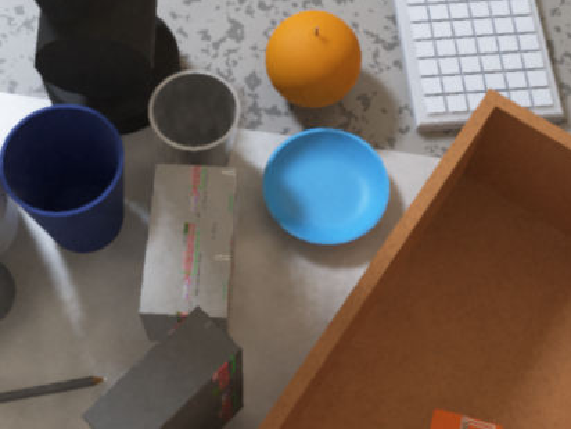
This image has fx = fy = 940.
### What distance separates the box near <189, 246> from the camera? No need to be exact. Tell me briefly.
The box near <189, 246> sits about 69 cm away.

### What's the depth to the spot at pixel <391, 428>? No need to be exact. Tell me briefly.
72 cm.

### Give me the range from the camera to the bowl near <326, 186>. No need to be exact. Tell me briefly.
80 cm from the camera.

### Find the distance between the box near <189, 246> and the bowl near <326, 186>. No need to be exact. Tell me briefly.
I get 15 cm.

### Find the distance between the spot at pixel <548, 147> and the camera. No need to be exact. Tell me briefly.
Approximately 70 cm.

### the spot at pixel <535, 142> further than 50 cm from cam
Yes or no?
yes

